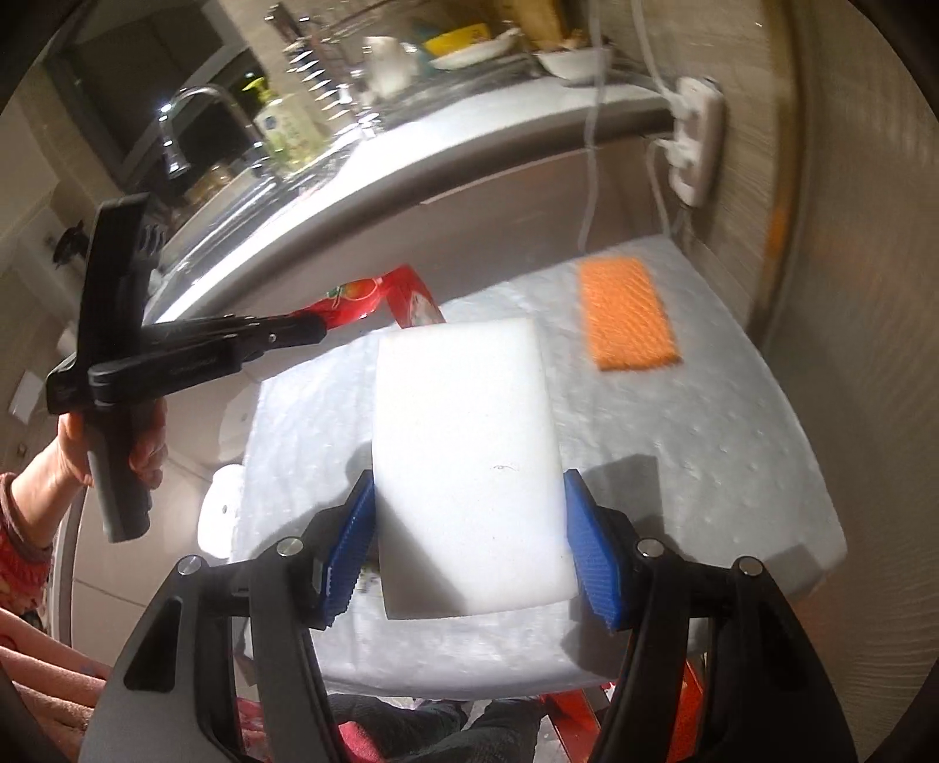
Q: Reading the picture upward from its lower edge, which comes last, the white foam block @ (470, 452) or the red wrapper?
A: the red wrapper
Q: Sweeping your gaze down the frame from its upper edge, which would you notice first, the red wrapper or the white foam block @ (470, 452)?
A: the red wrapper
